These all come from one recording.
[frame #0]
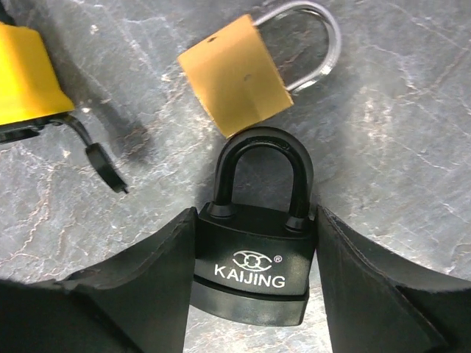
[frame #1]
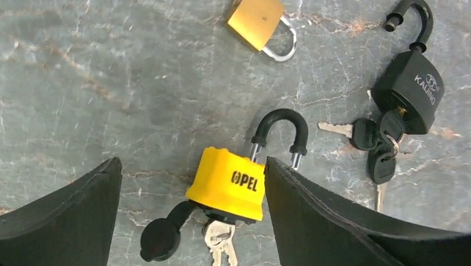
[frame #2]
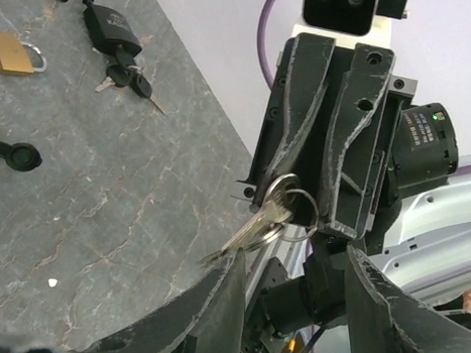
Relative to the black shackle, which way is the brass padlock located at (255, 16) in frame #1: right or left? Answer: left
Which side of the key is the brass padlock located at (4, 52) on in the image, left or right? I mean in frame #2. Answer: left
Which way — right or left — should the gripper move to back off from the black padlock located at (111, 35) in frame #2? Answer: right
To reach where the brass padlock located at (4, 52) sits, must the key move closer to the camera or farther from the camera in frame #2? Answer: closer
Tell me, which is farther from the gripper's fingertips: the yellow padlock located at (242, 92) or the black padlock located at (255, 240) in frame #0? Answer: the yellow padlock
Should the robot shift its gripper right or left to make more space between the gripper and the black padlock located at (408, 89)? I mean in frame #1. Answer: left
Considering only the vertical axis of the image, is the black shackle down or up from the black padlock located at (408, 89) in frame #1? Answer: up
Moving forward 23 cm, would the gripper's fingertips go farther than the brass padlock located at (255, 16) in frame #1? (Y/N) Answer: Y
